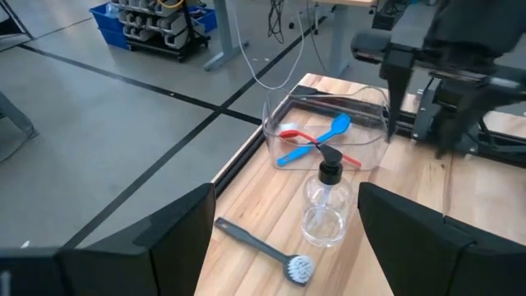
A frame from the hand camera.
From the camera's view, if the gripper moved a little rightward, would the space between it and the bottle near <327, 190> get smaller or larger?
smaller
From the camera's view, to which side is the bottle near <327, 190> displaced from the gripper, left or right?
right
